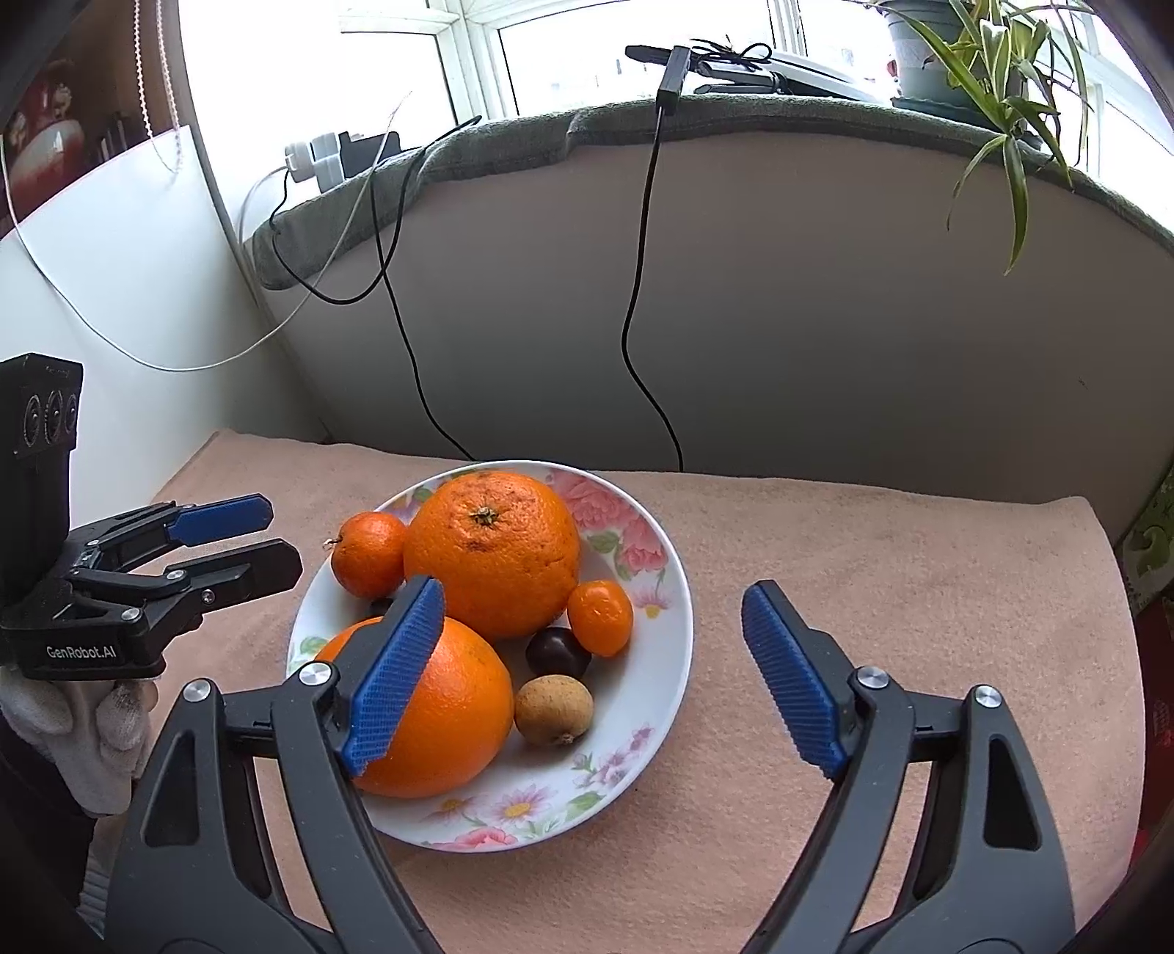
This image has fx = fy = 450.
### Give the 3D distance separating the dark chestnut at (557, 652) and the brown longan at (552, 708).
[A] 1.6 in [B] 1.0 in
B

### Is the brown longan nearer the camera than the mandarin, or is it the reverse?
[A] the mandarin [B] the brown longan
B

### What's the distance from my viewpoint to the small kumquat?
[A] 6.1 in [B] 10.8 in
A

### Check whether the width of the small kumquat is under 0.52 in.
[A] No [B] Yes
A

